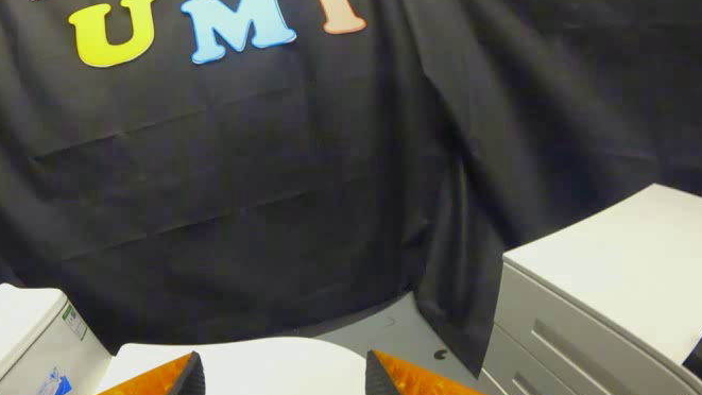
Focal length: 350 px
Depth estimate for the grey floor at (389, 338), please. Use a full sentence.
Answer:
The grey floor at (389, 338) is at a depth of 1059 millimeters.
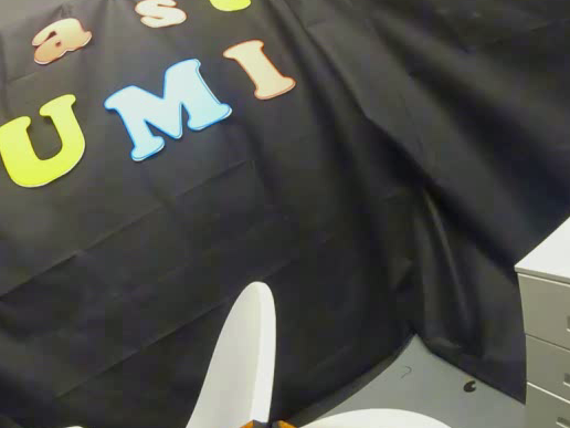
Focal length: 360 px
Depth estimate for the spot at pixel (289, 325), please. Use a full sentence.
Answer:
The spot at pixel (289, 325) is at a depth of 1118 millimeters.
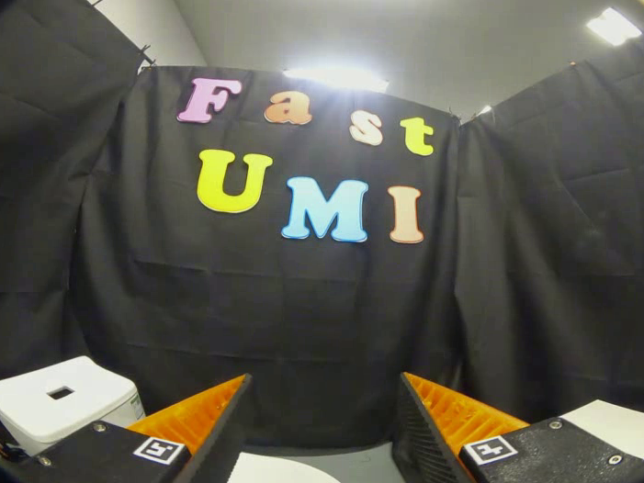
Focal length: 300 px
Depth estimate for the spot at pixel (383, 47), please. Use a full sentence.
Answer:
The spot at pixel (383, 47) is at a depth of 2495 millimeters.
